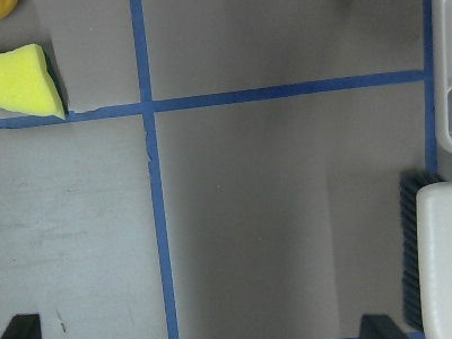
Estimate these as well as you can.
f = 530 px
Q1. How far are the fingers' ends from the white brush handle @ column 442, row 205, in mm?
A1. 329 mm

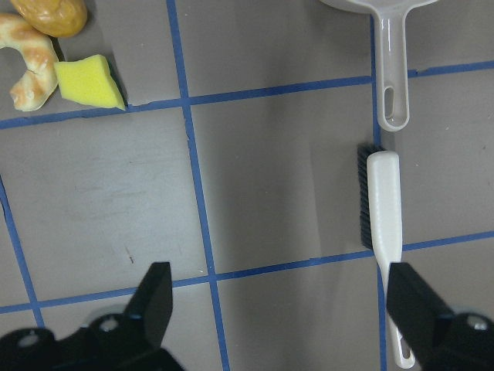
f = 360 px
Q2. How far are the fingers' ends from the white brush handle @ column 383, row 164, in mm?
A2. 312 mm

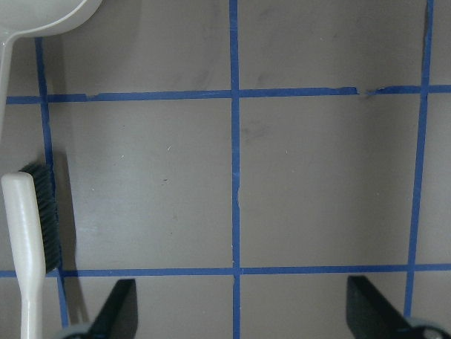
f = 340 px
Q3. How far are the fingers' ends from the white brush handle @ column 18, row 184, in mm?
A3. 338 mm

